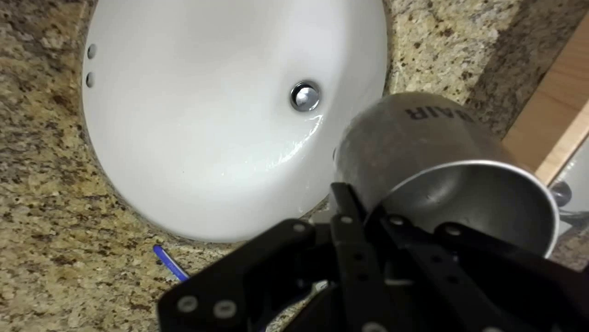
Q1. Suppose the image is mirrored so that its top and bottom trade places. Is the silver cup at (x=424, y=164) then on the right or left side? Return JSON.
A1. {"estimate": "right"}

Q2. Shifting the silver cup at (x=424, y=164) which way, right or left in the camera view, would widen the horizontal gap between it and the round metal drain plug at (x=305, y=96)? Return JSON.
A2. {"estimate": "right"}

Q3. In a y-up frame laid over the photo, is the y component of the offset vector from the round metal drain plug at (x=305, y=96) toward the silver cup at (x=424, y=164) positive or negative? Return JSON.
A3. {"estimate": "negative"}

